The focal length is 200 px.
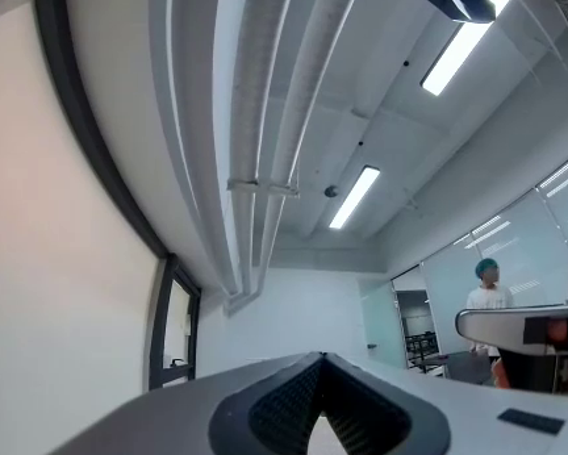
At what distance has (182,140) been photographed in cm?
88.3

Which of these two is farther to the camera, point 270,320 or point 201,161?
point 270,320

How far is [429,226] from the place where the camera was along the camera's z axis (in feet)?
9.166

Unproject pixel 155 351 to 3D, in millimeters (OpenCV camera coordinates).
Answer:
(-911, 790, 1111)

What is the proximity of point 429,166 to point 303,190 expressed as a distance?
2.017 m

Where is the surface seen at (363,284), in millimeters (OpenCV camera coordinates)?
(1549, 1112, 3555)

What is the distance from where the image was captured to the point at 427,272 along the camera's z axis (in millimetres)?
2731

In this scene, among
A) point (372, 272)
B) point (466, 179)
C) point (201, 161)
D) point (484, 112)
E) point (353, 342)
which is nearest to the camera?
point (201, 161)

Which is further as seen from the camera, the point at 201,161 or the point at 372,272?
the point at 372,272

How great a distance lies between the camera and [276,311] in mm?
3145

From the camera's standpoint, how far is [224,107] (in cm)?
92.2

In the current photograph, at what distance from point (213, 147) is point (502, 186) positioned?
10.437 feet

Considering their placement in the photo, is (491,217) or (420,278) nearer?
(491,217)

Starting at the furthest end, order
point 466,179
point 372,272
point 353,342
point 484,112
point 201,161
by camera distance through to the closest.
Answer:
point 372,272
point 353,342
point 466,179
point 484,112
point 201,161

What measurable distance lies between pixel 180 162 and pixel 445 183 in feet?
11.406

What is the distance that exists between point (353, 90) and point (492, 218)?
239.9 cm

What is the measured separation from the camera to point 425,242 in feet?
9.325

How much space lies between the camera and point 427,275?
272.0 centimetres

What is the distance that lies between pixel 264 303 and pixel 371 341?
2044mm

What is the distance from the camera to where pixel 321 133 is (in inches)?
87.83

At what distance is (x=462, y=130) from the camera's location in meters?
1.976

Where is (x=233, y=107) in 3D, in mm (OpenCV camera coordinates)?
(-219, -497, 787)

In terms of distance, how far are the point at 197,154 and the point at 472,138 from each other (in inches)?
137.53
